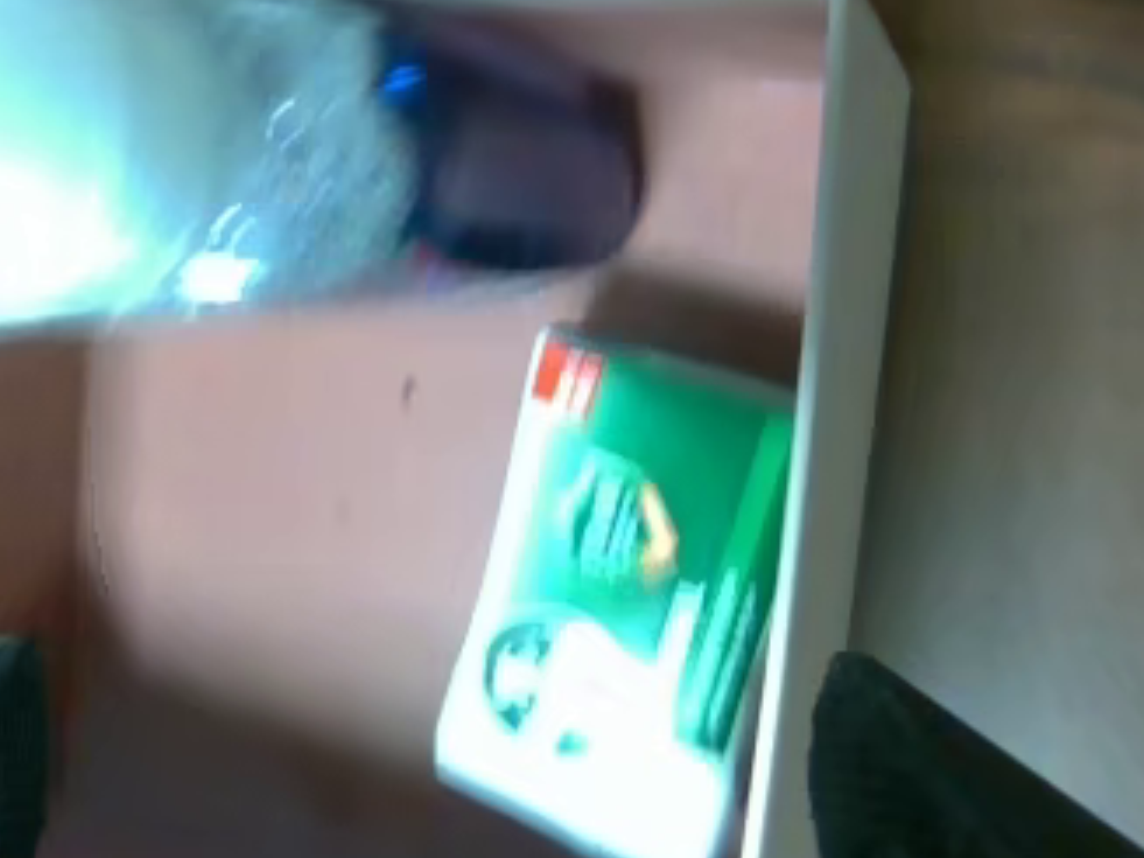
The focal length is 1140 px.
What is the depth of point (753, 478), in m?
0.189
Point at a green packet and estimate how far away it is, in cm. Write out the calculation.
Position in the image: (603, 684)
Edges: (566, 834), (689, 363)
Apparent size = sqrt((689 - 566)^2 + (834 - 363)^2) = 487 px
True size: about 8.9 cm
Distance from the camera = focal length * true size / apparent size = 1140 * 8.9 / 487 = 20.8 cm
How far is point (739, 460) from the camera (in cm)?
19.0
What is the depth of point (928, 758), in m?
0.075
